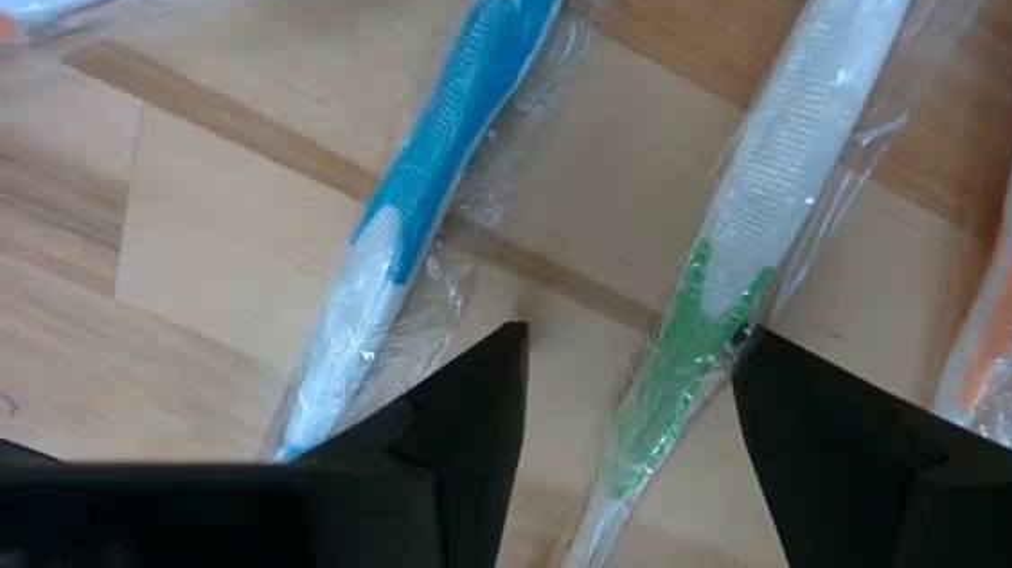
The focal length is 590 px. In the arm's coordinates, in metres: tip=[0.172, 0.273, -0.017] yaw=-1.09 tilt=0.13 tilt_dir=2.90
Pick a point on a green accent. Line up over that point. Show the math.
Green accent: at (685, 371)
Where the gripper would land: (632, 346)
Offset right in the picture ≈ 0.009 m
Offset up in the picture ≈ 0.000 m
Picture right, in the arm's axes = (cos(yaw), sin(yaw)) = (cos(-1.09), sin(-1.09)) = (0.462, -0.887)
Picture up, in the arm's axes = (-sin(yaw), cos(yaw)) = (0.887, 0.462)
Move = offset right × picture right + offset up × picture up = 0.009 × (0.462, -0.887) + 0.000 × (0.887, 0.462) = (0.004, -0.008) m
Goal = tip + move = (0.172, 0.273) + (0.004, -0.008) = (0.176, 0.265) m
Length of the move = √(0.004² + (-0.008)²) = 0.009 m
Lined up before moving (within 0.02 m)? 0.009 < 0.02, so yes
